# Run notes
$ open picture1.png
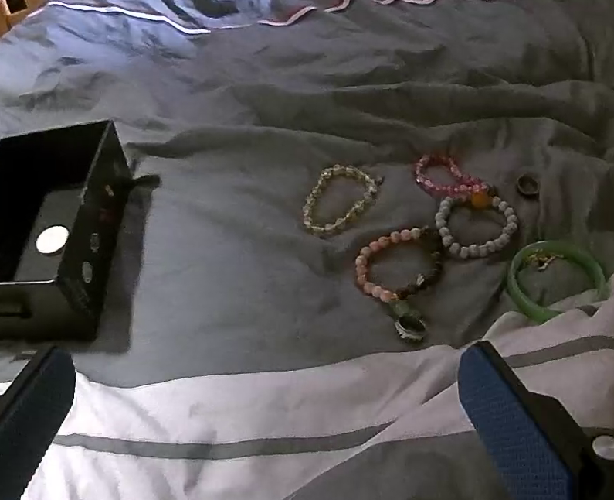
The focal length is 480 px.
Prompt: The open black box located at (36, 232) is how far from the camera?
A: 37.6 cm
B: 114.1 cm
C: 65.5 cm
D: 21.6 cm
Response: A

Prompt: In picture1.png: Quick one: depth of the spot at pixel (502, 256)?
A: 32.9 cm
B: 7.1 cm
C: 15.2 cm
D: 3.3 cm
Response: A

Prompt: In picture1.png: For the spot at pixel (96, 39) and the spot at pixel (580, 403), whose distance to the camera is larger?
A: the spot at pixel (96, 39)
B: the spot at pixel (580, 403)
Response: A

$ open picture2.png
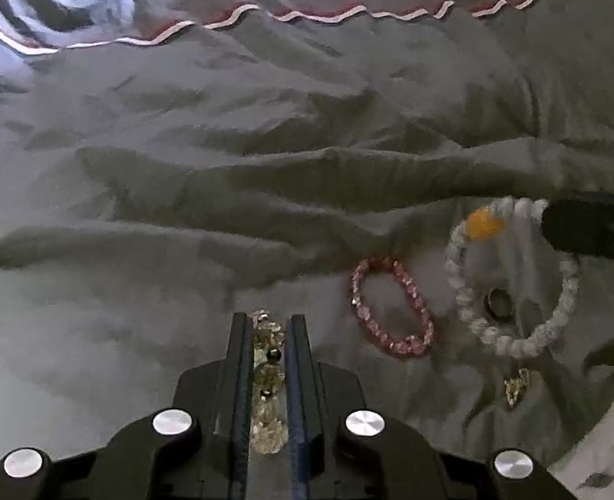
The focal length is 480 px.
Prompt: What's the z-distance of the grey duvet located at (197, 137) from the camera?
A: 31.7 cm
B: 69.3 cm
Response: A

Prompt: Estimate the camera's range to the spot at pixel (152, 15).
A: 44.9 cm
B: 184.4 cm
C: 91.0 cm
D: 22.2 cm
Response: A

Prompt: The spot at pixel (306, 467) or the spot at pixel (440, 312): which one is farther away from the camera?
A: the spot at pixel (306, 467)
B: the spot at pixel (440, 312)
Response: B

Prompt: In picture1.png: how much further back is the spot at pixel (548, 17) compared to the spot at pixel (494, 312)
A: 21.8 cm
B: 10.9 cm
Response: A

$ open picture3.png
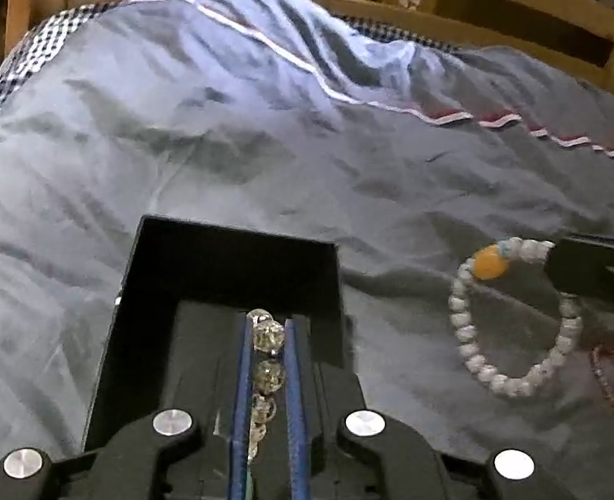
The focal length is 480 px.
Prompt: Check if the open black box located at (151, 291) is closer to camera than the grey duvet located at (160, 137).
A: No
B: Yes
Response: B

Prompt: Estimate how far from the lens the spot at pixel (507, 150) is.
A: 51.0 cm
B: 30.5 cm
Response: A

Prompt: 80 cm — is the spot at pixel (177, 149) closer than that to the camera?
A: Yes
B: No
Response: A

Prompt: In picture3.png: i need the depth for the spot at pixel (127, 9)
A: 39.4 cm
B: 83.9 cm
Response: A

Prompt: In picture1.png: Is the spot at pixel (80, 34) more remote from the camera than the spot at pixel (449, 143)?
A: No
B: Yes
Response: B

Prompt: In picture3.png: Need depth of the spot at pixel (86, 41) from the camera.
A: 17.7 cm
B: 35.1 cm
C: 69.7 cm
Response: B

